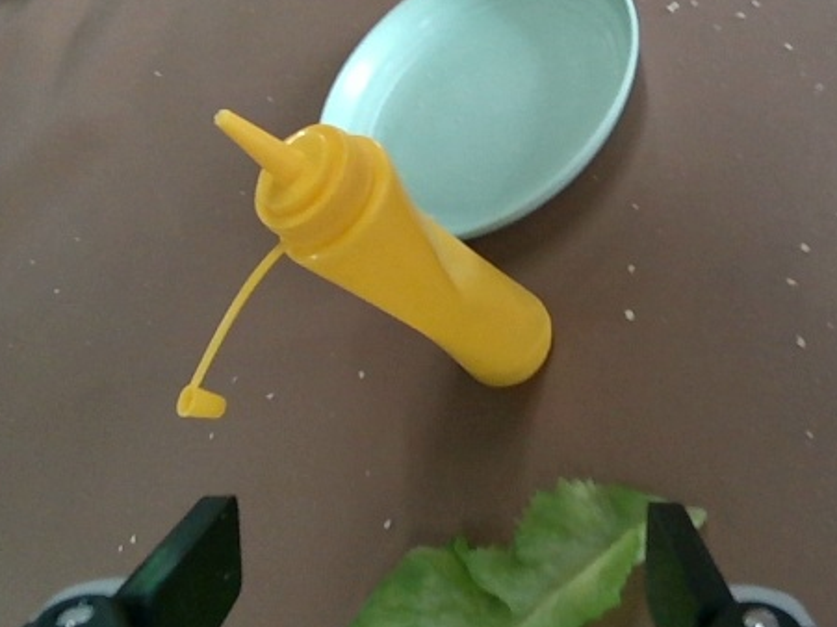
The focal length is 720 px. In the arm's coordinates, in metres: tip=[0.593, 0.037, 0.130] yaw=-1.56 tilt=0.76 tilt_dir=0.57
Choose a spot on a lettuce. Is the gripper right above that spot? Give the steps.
Lettuce: pixel (464, 624)
Spot straight below the gripper: (613, 566)
Offset right in the image ≈ -0.062 m
Offset up in the image ≈ -0.017 m
Image right, in the arm's axes = (cos(yaw), sin(yaw)) = (cos(-1.56), sin(-1.56)) = (0.011, -1.000)
Image up, in the arm's axes = (-sin(yaw), cos(yaw)) = (1.000, 0.011)
Move = offset right × image right + offset up × image up = -0.062 × (0.011, -1.000) + (-0.017) × (1.000, 0.011) = (-0.018, 0.062) m
New position = tip + move = (0.593, 0.037) + (-0.018, 0.062) = (0.575, 0.099) m
Length of the move = √((-0.018)² + 0.062²) = 0.065 m
Lined up (within 0.02 m)? 0.065 ≥ 0.02, so no
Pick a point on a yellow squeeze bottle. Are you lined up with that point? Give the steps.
Yellow squeeze bottle: pixel (336, 206)
Spot straight below the gripper: (613, 566)
Offset right in the image ≈ -0.031 m
Offset up in the image ≈ 0.085 m
Image right, in the arm's axes = (cos(yaw), sin(yaw)) = (cos(-1.56), sin(-1.56)) = (0.011, -1.000)
Image up, in the arm's axes = (-sin(yaw), cos(yaw)) = (1.000, 0.011)
Move = offset right × image right + offset up × image up = -0.031 × (0.011, -1.000) + 0.085 × (1.000, 0.011) = (0.085, 0.032) m
New position = tip + move = (0.593, 0.037) + (0.085, 0.032) = (0.678, 0.069) m
Length of the move = √(0.085² + 0.032²) = 0.091 m
Lined up (within 0.02 m)? 0.091 ≥ 0.02, so no
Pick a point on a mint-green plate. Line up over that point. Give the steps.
Mint-green plate: pixel (489, 82)
Spot straight below the gripper: (613, 566)
Offset right in the image ≈ -0.056 m
Offset up in the image ≈ 0.265 m
Image right, in the arm's axes = (cos(yaw), sin(yaw)) = (cos(-1.56), sin(-1.56)) = (0.011, -1.000)
Image up, in the arm's axes = (-sin(yaw), cos(yaw)) = (1.000, 0.011)
Move = offset right × image right + offset up × image up = -0.056 × (0.011, -1.000) + 0.265 × (1.000, 0.011) = (0.264, 0.059) m
New position = tip + move = (0.593, 0.037) + (0.264, 0.059) = (0.857, 0.096) m
Length of the move = √(0.264² + 0.059²) = 0.271 m
Lined up before moving (within 0.02 m)? 0.271 ≥ 0.02, so no
